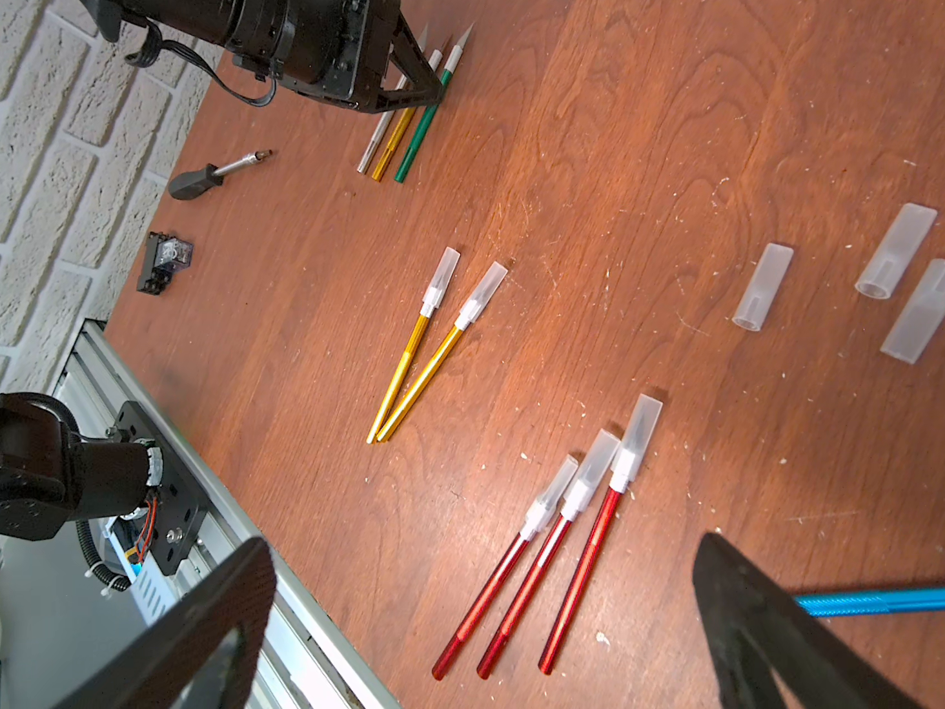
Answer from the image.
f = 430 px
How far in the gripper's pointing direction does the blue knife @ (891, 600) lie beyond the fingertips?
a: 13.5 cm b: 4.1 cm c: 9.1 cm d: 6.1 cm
b: 4.1 cm
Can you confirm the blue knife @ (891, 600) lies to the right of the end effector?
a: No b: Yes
b: Yes
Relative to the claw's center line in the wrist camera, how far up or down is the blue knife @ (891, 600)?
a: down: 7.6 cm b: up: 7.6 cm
a: down: 7.6 cm
